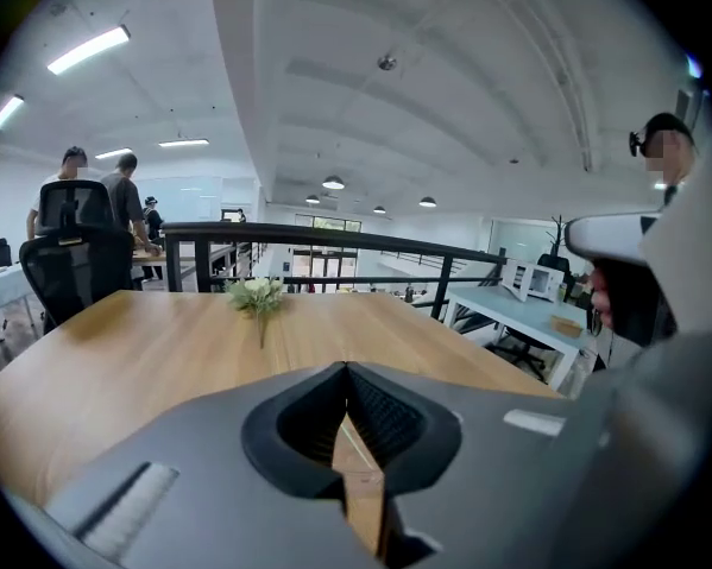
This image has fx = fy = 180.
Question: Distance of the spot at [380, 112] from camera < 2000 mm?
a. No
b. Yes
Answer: a

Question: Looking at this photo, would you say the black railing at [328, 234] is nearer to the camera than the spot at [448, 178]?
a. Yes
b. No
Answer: a

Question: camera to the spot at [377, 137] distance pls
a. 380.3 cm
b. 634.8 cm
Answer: a

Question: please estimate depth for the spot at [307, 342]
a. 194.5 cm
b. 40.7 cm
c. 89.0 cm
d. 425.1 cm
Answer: b

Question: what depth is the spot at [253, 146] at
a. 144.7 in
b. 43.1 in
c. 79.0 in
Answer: c

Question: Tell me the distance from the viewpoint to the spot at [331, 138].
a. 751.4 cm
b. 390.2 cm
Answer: b

